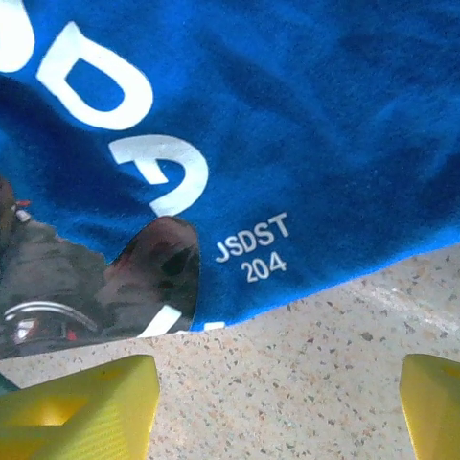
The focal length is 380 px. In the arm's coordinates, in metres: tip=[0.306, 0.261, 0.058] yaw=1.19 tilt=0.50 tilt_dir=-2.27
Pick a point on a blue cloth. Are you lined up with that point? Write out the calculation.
Blue cloth: at (406, 126)
Where the gripper would land: (338, 295)
Gap right in the image ≈ 0.021 m
Gap up in the image ≈ 0.058 m
Image right, in the arm's axes = (cos(yaw), sin(yaw)) = (cos(1.19), sin(1.19)) = (0.372, 0.928)
Image up, in the arm's axes = (-sin(yaw), cos(yaw)) = (-0.928, 0.372)
Move = gap right · image right + gap up · image up = 0.021 · (0.372, 0.928) + 0.058 · (-0.928, 0.372) = (-0.046, 0.041) m
New position = tip + move = (0.306, 0.261) + (-0.046, 0.041) = (0.260, 0.302) m
Distance to move = √((-0.046)² + 0.041²) = 0.062 m
Lined up (within 0.02 m)? 0.062 ≥ 0.02, so no
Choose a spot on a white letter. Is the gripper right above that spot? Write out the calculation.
White letter: at (72, 47)
Where the gripper would land: (338, 295)
Gap right in the image ≈ -0.059 m
Gap up in the image ≈ 0.079 m
Image right, in the arm's axes = (cos(yaw), sin(yaw)) = (cos(1.19), sin(1.19)) = (0.372, 0.928)
Image up, in the arm's axes = (-sin(yaw), cos(yaw)) = (-0.928, 0.372)
Move = gap right · image right + gap up · image up = -0.059 · (0.372, 0.928) + 0.079 · (-0.928, 0.372) = (-0.095, -0.025) m
New position = tip + move = (0.306, 0.261) + (-0.095, -0.025) = (0.211, 0.236) m
Distance to move = √((-0.095)² + (-0.025)²) = 0.098 m
Lined up (within 0.02 m)? 0.098 ≥ 0.02, so no
